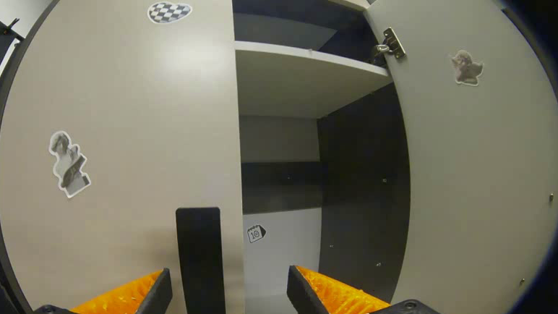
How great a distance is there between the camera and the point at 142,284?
0.323 feet

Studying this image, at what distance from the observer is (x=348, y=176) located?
430mm

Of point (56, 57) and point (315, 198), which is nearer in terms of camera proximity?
point (56, 57)

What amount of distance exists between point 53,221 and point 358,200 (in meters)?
0.434

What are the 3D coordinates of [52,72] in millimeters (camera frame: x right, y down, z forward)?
(-191, -93, 116)

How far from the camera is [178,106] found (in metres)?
0.157

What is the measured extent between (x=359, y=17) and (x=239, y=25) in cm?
21.3

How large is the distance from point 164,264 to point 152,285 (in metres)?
0.039

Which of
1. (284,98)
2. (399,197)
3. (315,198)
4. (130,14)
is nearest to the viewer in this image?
(130,14)

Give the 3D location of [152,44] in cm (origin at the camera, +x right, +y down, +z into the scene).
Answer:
(-10.1, -11.3, 15.5)

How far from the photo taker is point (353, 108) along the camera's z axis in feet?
1.323

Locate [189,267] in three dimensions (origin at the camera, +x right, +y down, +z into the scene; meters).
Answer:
(-0.050, 0.073, 0.113)

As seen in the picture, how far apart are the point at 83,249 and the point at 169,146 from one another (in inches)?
4.58

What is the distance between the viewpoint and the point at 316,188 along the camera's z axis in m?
0.513

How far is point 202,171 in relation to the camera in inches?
6.18

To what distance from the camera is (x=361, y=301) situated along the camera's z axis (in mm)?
89

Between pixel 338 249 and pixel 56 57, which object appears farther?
pixel 338 249

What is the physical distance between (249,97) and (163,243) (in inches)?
11.27

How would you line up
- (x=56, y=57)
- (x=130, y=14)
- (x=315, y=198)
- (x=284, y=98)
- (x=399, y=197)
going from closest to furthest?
(x=56, y=57) < (x=130, y=14) < (x=399, y=197) < (x=284, y=98) < (x=315, y=198)

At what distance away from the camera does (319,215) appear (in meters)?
0.511

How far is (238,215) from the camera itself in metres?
0.162

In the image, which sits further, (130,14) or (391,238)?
(391,238)

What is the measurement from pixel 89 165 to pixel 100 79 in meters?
0.080
